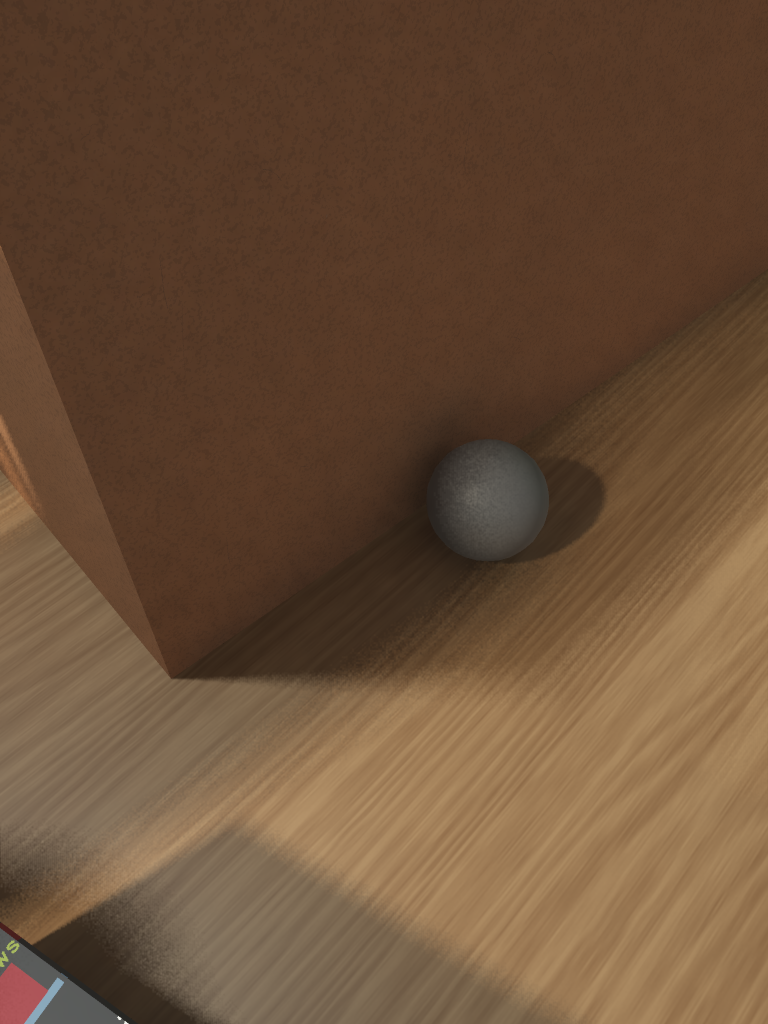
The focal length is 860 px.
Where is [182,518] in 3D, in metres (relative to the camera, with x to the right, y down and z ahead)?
(-0.052, 0.002, 0.222)

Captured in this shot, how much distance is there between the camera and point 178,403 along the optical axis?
0.199m

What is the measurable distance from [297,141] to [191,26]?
0.034 m

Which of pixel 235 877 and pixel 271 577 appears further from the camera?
pixel 271 577

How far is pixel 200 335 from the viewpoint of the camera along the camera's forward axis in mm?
191

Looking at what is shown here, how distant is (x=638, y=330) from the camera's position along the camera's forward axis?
0.343 m

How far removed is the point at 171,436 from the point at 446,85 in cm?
10.4

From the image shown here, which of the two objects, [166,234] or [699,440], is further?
[699,440]

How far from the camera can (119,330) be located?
0.176 m

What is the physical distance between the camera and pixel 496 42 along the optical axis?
201mm

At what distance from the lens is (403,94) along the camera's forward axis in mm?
191

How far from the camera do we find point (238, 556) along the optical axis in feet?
0.815

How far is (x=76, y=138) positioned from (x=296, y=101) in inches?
1.87

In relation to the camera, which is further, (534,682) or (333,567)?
(333,567)

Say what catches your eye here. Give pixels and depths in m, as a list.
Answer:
- ball (487, 500): 0.260 m

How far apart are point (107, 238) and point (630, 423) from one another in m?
0.226

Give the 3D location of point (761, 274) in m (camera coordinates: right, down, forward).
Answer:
(0.175, -0.110, 0.397)

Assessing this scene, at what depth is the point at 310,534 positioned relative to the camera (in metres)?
0.267
